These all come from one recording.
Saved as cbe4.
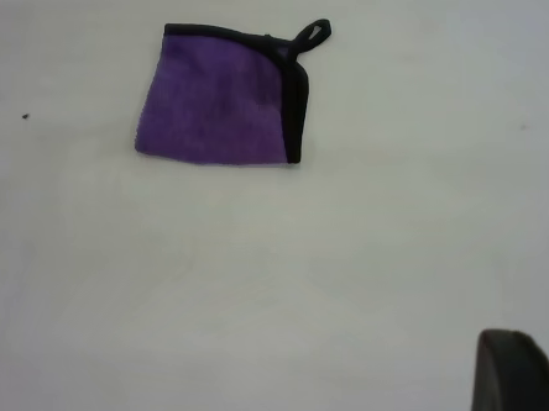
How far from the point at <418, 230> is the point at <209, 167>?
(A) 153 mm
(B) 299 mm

(A) 153 mm

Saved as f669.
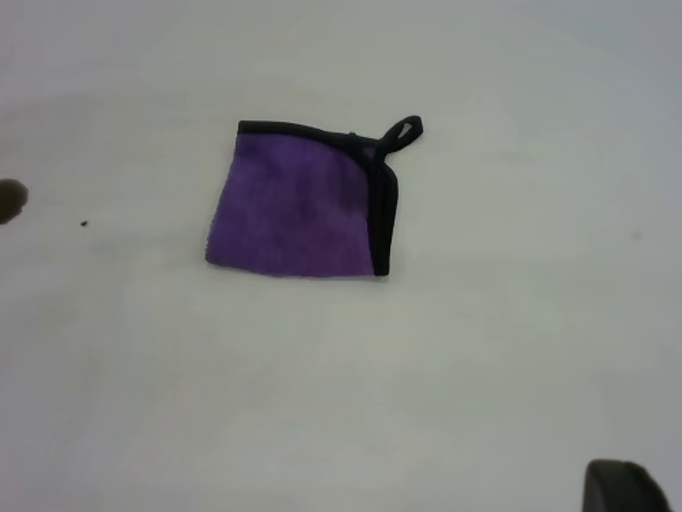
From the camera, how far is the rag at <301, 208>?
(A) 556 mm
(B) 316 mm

(A) 556 mm

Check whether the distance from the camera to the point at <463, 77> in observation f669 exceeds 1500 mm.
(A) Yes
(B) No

(B) No

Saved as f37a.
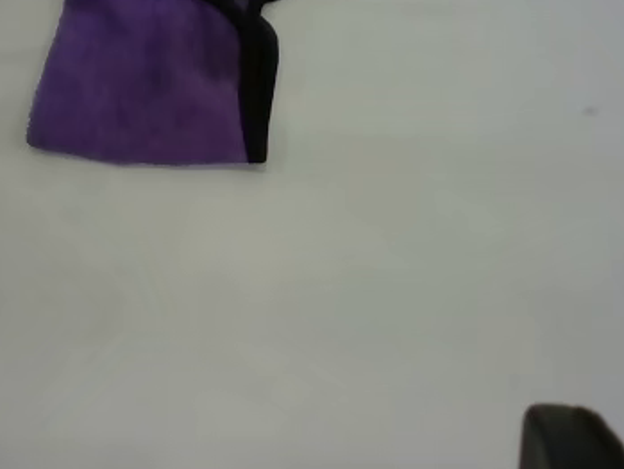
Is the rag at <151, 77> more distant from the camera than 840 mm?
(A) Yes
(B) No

(B) No

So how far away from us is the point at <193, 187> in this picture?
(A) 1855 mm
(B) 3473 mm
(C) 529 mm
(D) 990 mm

(C) 529 mm

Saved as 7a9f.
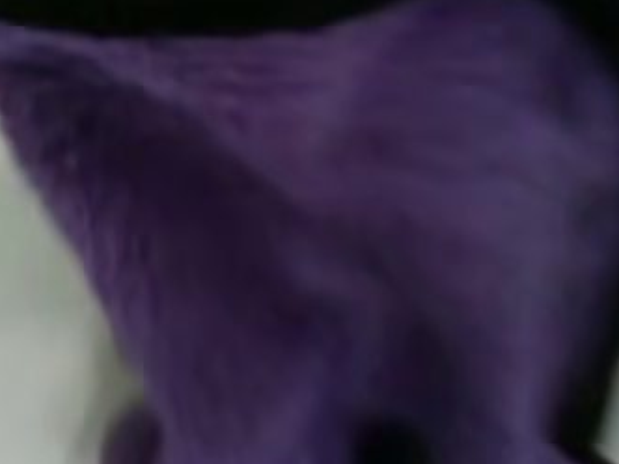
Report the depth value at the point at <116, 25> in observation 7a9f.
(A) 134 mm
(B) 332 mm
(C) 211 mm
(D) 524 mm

(A) 134 mm

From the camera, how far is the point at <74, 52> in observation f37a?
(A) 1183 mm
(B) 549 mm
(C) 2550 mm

(B) 549 mm

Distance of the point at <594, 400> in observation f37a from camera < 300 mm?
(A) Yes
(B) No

(B) No

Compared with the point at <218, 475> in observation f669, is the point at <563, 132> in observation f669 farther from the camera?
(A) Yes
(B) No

(A) Yes

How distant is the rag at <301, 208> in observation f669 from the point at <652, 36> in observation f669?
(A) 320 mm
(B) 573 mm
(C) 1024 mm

(A) 320 mm

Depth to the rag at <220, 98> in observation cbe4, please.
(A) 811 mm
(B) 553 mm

(B) 553 mm

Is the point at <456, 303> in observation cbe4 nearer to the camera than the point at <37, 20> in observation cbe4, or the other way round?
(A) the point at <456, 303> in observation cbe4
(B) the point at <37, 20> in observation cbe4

(A) the point at <456, 303> in observation cbe4

